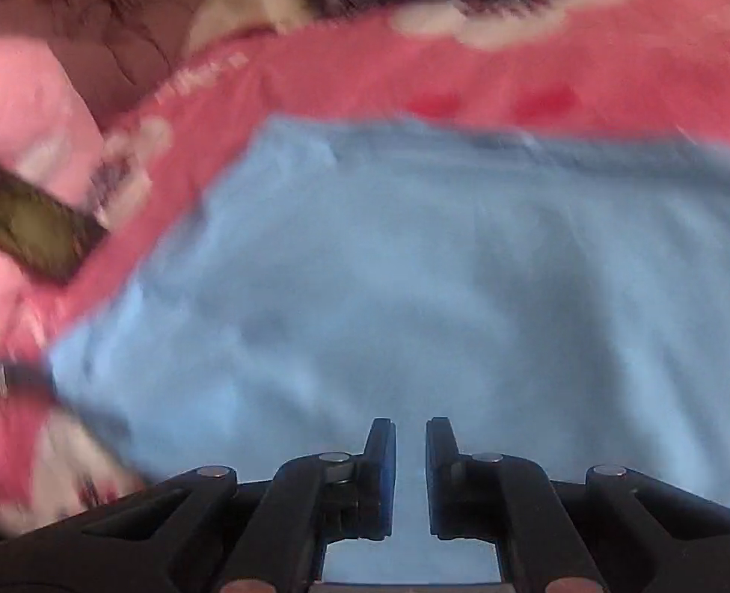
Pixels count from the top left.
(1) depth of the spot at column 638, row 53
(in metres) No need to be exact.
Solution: 0.36 m
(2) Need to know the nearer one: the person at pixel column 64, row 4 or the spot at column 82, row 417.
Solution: the spot at column 82, row 417
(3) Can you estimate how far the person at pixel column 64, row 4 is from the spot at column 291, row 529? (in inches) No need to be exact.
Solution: 35 in
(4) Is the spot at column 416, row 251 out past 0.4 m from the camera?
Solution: no
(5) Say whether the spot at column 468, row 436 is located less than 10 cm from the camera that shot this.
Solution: no
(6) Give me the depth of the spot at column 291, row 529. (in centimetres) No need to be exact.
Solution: 7 cm
